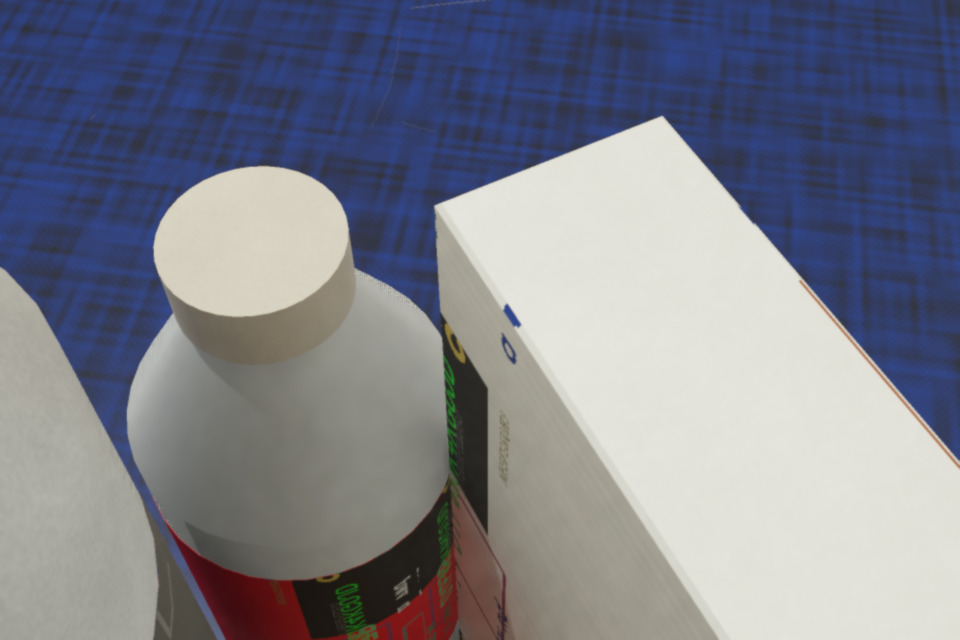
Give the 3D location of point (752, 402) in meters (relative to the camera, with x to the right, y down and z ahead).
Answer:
(0.033, 0.010, 0.142)

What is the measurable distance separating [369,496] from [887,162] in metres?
0.26

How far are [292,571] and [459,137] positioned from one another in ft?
0.73

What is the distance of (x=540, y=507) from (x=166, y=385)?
0.07 m

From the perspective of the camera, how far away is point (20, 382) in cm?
11.5

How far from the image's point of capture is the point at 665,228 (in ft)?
0.52

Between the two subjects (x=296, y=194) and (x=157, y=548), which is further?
(x=296, y=194)

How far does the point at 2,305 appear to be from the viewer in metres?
0.12

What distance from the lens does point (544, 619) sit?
19.9 cm

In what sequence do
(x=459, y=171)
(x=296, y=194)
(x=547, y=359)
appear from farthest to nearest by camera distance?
(x=459, y=171) > (x=296, y=194) > (x=547, y=359)

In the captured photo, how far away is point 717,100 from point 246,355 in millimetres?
272

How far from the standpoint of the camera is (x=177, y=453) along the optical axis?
0.20 meters

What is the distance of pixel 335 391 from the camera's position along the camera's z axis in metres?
0.19

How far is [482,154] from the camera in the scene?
0.40 metres

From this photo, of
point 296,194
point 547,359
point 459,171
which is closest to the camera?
point 547,359

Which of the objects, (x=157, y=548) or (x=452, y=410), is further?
(x=452, y=410)

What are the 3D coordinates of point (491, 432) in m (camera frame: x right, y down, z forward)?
(0.002, 0.018, 0.182)

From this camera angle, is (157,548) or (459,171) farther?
(459,171)

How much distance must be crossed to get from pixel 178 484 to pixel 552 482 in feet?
0.24

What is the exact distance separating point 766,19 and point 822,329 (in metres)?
0.32

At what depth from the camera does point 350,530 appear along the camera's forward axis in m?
0.20

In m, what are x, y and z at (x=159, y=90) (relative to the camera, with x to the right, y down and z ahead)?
(-0.114, -0.082, 0.416)

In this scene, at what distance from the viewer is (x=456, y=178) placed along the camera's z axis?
39.0cm
